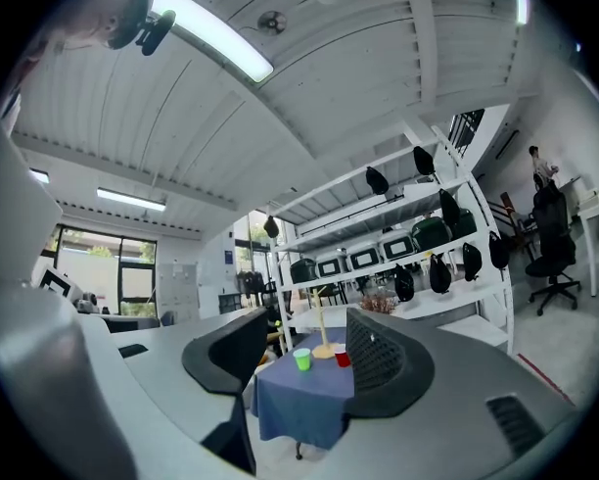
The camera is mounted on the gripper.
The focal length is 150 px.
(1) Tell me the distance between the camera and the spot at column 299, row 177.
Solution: 7.9 feet
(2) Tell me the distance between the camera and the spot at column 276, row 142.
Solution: 6.0 feet
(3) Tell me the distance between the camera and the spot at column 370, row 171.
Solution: 3.4 feet
